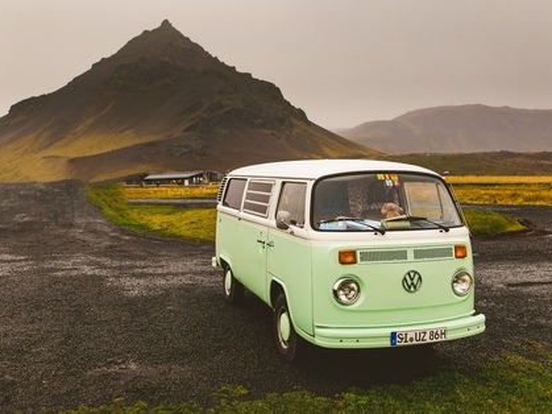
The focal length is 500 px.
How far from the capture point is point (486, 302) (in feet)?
33.8

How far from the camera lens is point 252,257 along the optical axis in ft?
27.1

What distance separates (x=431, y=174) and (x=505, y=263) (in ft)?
32.0

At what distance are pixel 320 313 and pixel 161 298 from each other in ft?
18.8

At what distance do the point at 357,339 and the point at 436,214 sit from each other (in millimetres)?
2089

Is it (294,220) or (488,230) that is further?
(488,230)

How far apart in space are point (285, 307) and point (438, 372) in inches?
86.5

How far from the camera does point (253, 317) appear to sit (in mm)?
9314

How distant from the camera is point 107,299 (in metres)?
10.8

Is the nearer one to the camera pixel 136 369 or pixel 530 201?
pixel 136 369

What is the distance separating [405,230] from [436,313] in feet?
3.67

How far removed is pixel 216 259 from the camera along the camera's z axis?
10.7 m

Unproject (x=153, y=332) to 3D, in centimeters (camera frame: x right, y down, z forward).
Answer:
(-206, 212, 849)

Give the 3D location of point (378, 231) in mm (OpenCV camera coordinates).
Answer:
(1261, 299, 6101)

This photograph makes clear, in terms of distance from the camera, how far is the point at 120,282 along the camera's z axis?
1259 cm

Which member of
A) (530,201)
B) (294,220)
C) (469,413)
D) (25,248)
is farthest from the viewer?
(530,201)

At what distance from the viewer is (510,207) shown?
132 ft

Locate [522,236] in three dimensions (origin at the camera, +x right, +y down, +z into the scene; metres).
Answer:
(10.99, 1.32, 21.99)

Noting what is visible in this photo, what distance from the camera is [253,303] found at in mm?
10229

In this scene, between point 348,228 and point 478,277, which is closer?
point 348,228

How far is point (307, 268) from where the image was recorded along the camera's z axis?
6151 millimetres

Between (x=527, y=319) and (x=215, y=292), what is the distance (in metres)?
6.43

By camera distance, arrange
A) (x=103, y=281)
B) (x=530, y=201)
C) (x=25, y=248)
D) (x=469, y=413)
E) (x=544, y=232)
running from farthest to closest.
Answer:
(x=530, y=201), (x=544, y=232), (x=25, y=248), (x=103, y=281), (x=469, y=413)
